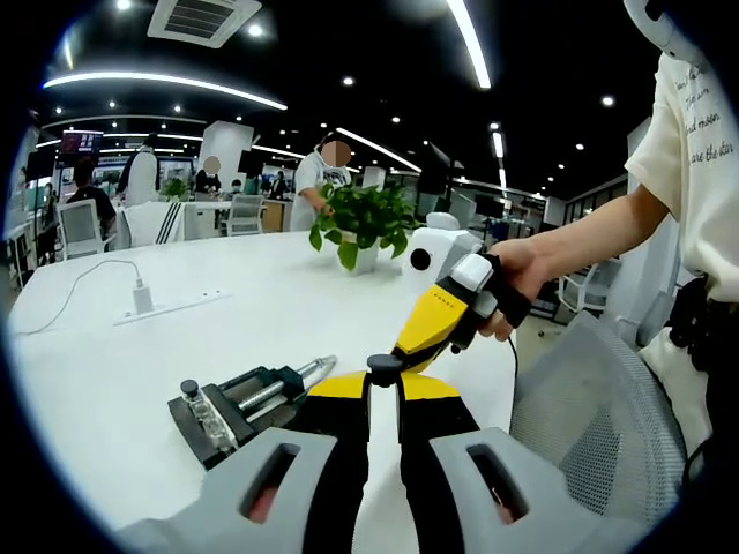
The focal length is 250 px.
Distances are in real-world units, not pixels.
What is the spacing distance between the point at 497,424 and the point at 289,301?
45.1cm

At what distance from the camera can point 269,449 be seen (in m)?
0.050

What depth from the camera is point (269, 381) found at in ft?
0.783

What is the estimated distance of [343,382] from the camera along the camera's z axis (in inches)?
3.80

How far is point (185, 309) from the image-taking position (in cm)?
36.3

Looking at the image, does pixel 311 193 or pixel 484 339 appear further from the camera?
pixel 311 193

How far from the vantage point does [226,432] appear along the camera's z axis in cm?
13.8

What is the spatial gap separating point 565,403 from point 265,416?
1.141 ft

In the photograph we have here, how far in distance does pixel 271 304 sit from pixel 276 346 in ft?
0.506

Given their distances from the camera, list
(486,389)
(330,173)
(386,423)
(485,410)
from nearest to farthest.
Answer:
(386,423), (485,410), (486,389), (330,173)

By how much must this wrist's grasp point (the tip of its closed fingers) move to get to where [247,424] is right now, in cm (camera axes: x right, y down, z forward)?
(-11.7, 7.5, 4.2)

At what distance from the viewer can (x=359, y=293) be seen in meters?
0.621

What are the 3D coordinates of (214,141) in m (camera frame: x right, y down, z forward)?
(-3.541, -2.771, 3.847)

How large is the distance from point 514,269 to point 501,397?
0.684 ft

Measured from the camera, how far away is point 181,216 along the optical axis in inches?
32.19

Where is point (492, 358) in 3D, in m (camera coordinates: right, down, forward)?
(0.212, 0.165, 0.400)

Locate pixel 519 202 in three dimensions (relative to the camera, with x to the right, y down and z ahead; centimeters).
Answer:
(323.7, -155.4, 482.8)

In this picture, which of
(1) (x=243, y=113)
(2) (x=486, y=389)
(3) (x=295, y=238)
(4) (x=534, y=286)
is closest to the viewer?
(4) (x=534, y=286)

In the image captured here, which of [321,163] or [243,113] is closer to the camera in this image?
[321,163]

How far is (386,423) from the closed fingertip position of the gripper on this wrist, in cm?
17.1

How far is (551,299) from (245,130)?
6.372 m

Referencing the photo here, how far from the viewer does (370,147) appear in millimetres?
5053

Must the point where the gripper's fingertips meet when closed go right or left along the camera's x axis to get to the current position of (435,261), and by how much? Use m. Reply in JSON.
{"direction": "right", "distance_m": 0.052}

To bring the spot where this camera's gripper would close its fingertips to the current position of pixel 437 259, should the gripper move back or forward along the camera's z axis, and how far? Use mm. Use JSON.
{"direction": "forward", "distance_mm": 115}

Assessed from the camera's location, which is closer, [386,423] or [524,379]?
[386,423]

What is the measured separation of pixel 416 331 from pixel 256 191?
13.044 feet

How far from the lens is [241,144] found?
4338mm
